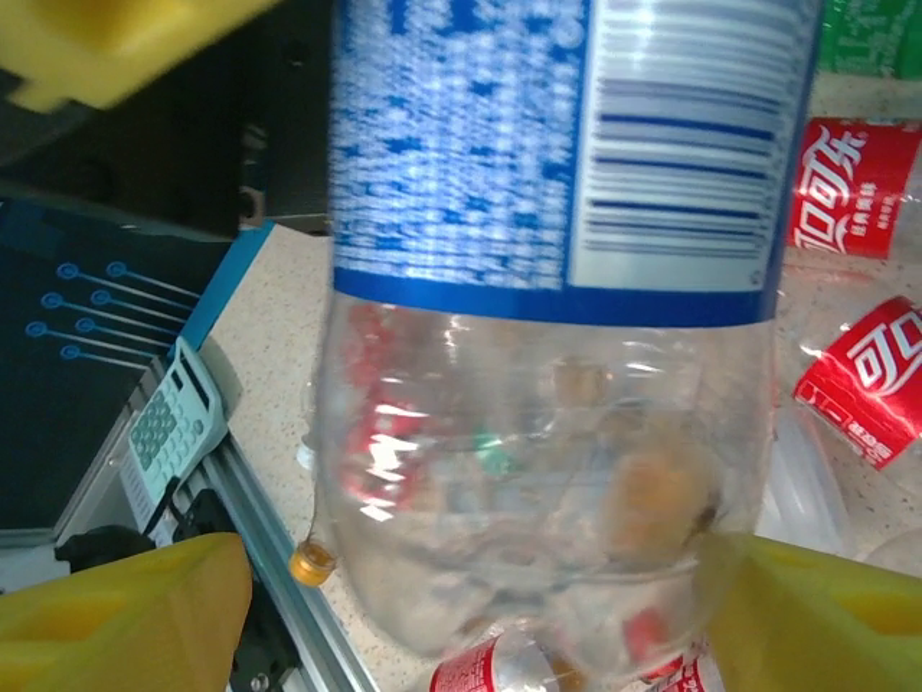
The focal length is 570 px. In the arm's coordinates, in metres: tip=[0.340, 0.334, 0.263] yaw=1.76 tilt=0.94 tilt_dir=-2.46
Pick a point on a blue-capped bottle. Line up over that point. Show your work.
Blue-capped bottle: pixel (562, 172)
Spot straight below the gripper: (471, 561)
Gap right in the picture ≈ 0.038 m
Gap up in the picture ≈ 0.033 m
Picture right, in the arm's axes = (cos(yaw), sin(yaw)) = (cos(1.76), sin(1.76)) = (-0.188, 0.982)
Picture up, in the arm's axes = (-sin(yaw), cos(yaw)) = (-0.982, -0.188)
Move = gap right × picture right + gap up × picture up = 0.038 × (-0.188, 0.982) + 0.033 × (-0.982, -0.188) = (-0.040, 0.031) m
Target = tip + move = (0.340, 0.334) + (-0.040, 0.031) = (0.300, 0.365) m
Distance to move = √((-0.040)² + 0.031²) = 0.051 m
Lined up before moving (within 0.02 m)? 0.051 ≥ 0.02, so no
